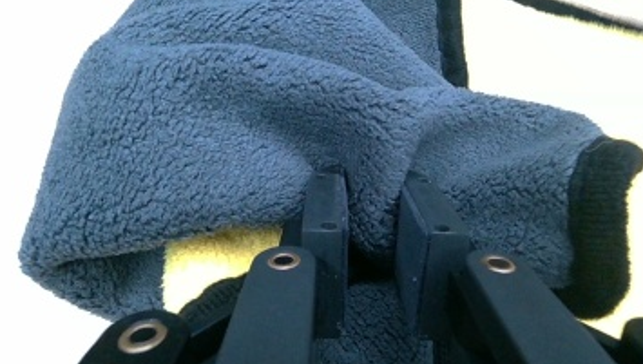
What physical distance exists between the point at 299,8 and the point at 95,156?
7.4 cm

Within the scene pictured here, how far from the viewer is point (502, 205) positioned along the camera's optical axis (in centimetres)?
10.4

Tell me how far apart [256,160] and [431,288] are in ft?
0.171

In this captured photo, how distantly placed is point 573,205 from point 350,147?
59mm

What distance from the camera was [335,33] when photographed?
0.127 m

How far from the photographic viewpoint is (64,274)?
0.099 metres

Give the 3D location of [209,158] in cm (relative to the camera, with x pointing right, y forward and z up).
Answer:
(-2.7, 9.7, 0.6)

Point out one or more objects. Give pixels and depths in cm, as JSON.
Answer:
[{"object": "grey cloth", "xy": [250, 125], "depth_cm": 10.1}]

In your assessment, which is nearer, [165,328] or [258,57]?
[165,328]

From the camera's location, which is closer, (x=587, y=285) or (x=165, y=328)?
(x=165, y=328)

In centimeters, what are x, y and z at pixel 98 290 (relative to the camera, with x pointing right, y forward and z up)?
(-5.7, 10.2, -2.8)

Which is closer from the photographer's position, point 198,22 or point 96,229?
point 96,229

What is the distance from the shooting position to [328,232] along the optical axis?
0.246 feet

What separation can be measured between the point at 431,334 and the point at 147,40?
0.341 feet

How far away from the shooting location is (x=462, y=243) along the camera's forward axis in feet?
0.242

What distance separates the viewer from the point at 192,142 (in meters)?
0.098

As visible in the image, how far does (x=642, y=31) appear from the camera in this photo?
19.5 centimetres

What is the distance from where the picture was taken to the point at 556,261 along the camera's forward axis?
10.2 cm
